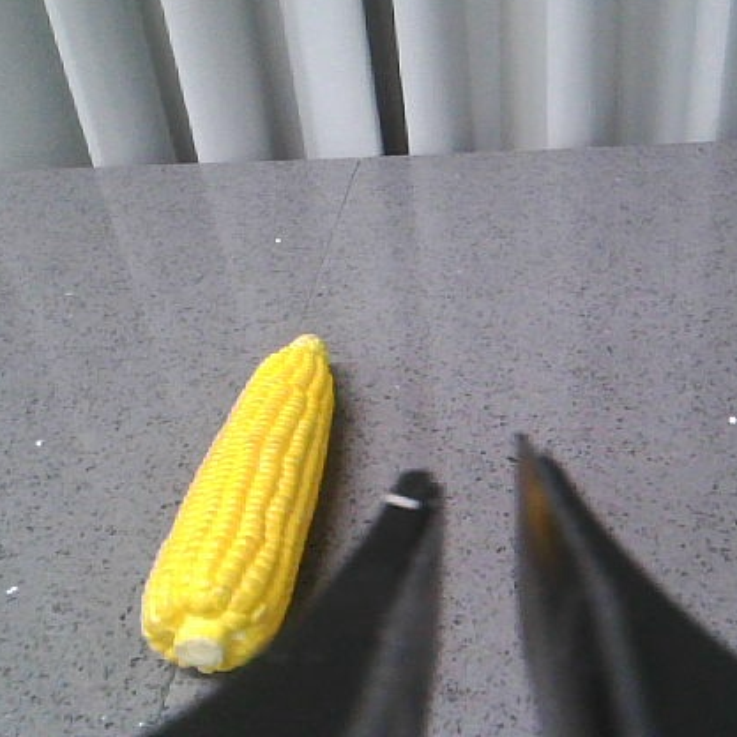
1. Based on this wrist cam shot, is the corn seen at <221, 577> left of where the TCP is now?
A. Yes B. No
A.
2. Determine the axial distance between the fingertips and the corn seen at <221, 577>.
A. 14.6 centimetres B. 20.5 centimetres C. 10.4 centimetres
A.
